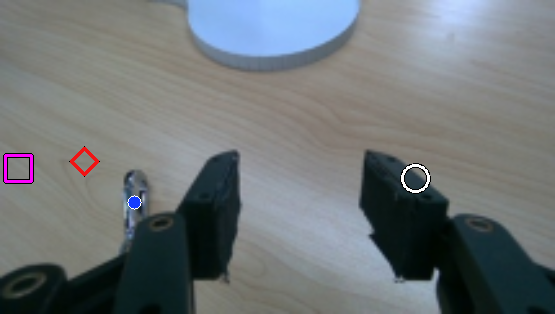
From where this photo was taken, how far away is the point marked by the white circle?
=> 8.2 cm.
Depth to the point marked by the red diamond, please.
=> 21.1 cm.
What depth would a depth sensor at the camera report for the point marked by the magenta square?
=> 21.2 cm.
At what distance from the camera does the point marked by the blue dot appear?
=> 17.1 cm.
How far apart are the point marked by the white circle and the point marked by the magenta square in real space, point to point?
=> 26.8 cm.
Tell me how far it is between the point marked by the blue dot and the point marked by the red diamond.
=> 7.4 cm.
